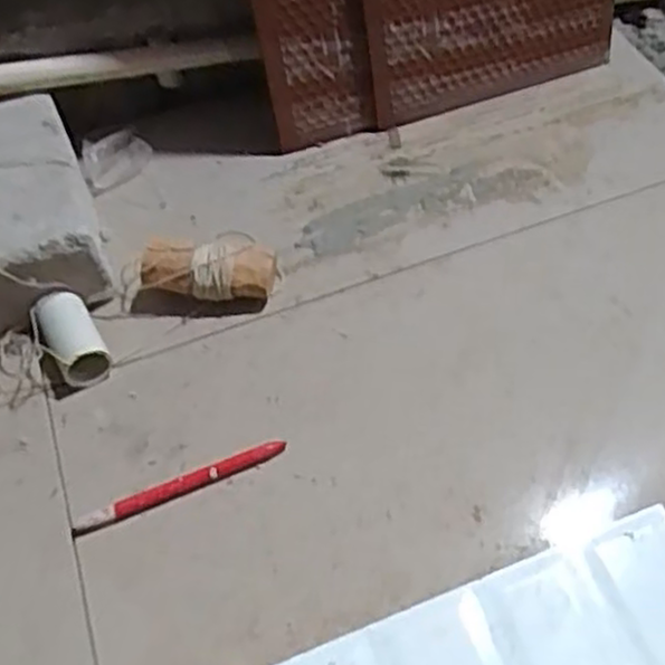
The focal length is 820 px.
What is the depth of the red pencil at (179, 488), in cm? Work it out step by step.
Opposite edges: (71, 529), (286, 445)
Actual size across the line of sight ≈ 14.3 cm
Size in pixels = sqrt((286 - 71)^2 + (529 - 445)^2) = 231 px
Depth = focal length * actual size / size in pixels = 820 * 14.3 / 231 = 50.8 cm
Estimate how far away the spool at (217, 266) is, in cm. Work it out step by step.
Opposite edges: (138, 272), (277, 268)
Actual size across the line of sight ≈ 10.2 cm
Size in pixels = sqrt((277 - 138)^2 + (272 - 268)^2) = 139 px
Depth = focal length * actual size / size in pixels = 820 * 10.2 / 139 = 60.2 cm
